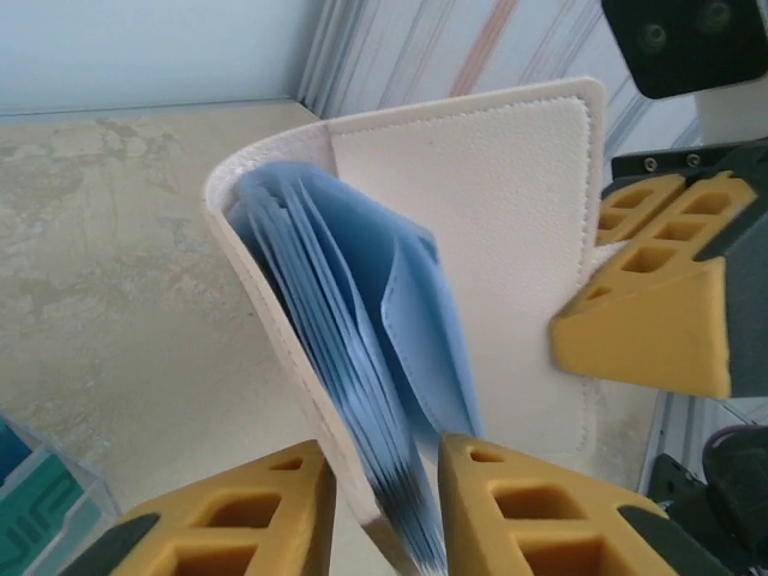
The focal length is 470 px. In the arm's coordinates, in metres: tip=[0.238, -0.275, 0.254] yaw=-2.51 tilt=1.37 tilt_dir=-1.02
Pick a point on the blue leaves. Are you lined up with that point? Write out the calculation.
Blue leaves: at (360, 312)
Where the gripper would land if lowered vertically: (383, 455)
Offset right in the picture ≈ -0.016 m
Offset up in the picture ≈ 0.005 m
Picture right, in the arm's axes = (cos(yaw), sin(yaw)) = (cos(-2.51), sin(-2.51)) = (-0.807, -0.590)
Picture up, in the arm's axes = (-sin(yaw), cos(yaw)) = (0.590, -0.807)
Move = offset right × picture right + offset up × picture up = -0.016 × (-0.807, -0.590) + 0.005 × (0.590, -0.807) = (0.016, 0.005) m
New position = tip + move = (0.238, -0.275) + (0.016, 0.005) = (0.254, -0.270) m
Length of the move = √(0.016² + 0.005²) = 0.017 m
Lined up (within 0.02 m)? 0.017 < 0.02, so yes
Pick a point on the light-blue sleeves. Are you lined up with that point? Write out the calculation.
Light-blue sleeves: at (348, 360)
Where the gripper would land if lowered vertically: (383, 455)
Offset right in the picture ≈ -0.016 m
Offset up in the picture ≈ 0.000 m
Picture right, in the arm's axes = (cos(yaw), sin(yaw)) = (cos(-2.51), sin(-2.51)) = (-0.807, -0.590)
Picture up, in the arm's axes = (-sin(yaw), cos(yaw)) = (0.590, -0.807)
Move = offset right × picture right + offset up × picture up = -0.016 × (-0.807, -0.590) + 0.000 × (0.590, -0.807) = (0.013, 0.009) m
New position = tip + move = (0.238, -0.275) + (0.013, 0.009) = (0.251, -0.266) m
Length of the move = √(0.013² + 0.009²) = 0.016 m
Lined up (within 0.02 m)? 0.016 < 0.02, so yes
